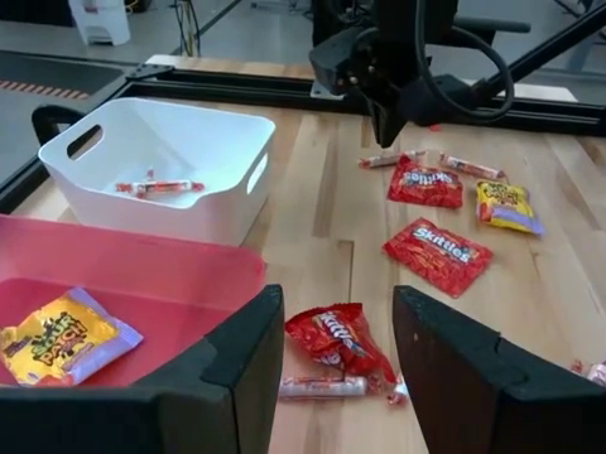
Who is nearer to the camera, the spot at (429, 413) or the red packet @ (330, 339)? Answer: the spot at (429, 413)
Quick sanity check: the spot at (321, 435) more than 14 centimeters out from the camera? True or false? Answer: true
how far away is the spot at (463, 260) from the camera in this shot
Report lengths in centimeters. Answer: 38.8 centimeters
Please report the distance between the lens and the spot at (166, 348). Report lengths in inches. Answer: 12.3 inches
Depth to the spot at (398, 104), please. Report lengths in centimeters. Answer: 36.6 centimeters
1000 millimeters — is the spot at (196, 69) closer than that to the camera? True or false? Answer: true
